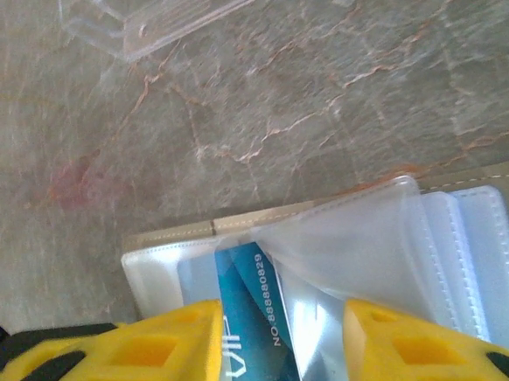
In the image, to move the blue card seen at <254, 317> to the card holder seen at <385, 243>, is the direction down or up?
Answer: up
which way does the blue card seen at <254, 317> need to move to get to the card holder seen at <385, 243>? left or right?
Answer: right
